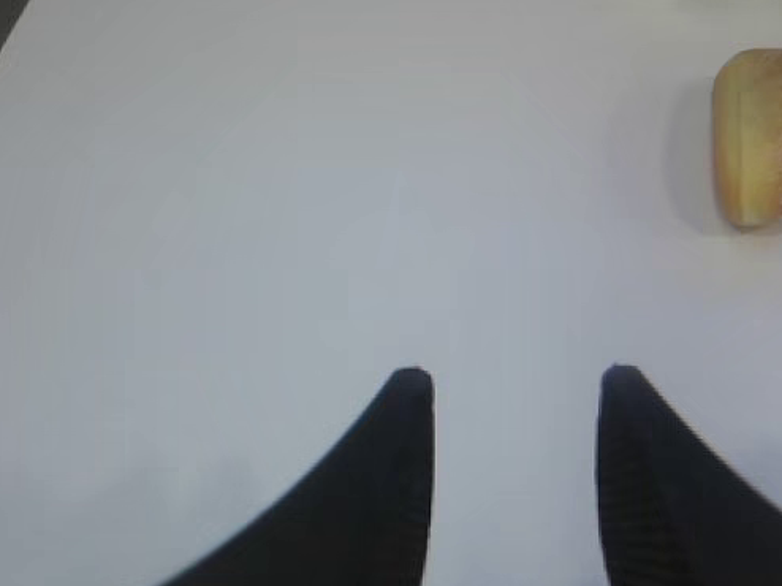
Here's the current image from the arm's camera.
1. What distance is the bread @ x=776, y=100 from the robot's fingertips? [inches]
~12.2 inches
